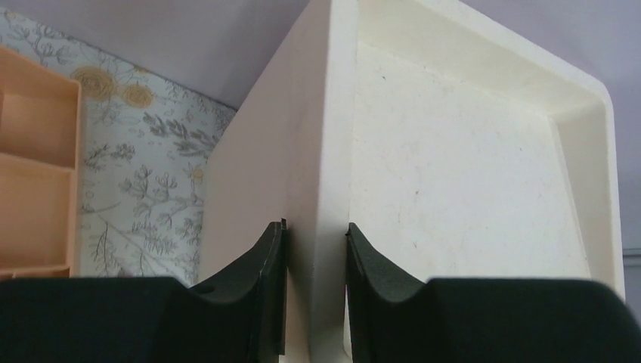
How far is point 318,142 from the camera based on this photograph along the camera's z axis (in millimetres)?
129

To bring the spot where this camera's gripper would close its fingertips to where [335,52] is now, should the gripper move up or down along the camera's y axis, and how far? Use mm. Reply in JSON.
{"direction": "up", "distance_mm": 75}

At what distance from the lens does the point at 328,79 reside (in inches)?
5.23

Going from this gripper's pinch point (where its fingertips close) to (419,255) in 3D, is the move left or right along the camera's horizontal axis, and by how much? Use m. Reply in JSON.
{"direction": "right", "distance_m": 0.061}

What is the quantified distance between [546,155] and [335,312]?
245 millimetres

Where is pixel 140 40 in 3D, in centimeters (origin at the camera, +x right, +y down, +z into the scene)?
(-17.9, -14.3, 31.7)

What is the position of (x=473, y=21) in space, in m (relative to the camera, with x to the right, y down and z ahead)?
(0.092, -0.099, 0.195)

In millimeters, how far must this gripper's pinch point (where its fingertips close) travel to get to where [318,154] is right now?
38

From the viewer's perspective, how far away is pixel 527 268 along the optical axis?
234 millimetres

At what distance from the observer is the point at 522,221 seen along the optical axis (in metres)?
0.240

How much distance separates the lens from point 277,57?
0.194 m

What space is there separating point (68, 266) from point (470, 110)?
1.089 feet

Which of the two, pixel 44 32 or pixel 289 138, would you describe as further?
pixel 44 32

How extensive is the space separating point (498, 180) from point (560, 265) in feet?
0.288

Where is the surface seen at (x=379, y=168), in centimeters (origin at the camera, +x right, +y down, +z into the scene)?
(3.4, -1.0, 19.2)

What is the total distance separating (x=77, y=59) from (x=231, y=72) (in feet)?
0.512

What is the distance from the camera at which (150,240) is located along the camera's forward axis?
1.059ft

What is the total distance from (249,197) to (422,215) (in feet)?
0.348

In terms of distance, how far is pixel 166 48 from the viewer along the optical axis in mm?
322

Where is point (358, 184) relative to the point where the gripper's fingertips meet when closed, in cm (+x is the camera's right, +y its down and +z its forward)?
(2.3, -1.9, 3.4)

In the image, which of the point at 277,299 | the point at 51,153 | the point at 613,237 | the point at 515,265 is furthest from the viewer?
the point at 51,153

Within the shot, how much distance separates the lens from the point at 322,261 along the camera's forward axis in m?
0.119

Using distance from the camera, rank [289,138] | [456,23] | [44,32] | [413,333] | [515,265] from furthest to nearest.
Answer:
[44,32], [515,265], [456,23], [289,138], [413,333]

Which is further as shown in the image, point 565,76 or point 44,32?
point 44,32

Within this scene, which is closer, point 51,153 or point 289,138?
point 289,138

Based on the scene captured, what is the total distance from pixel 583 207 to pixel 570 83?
0.103 m

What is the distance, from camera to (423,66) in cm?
22.2
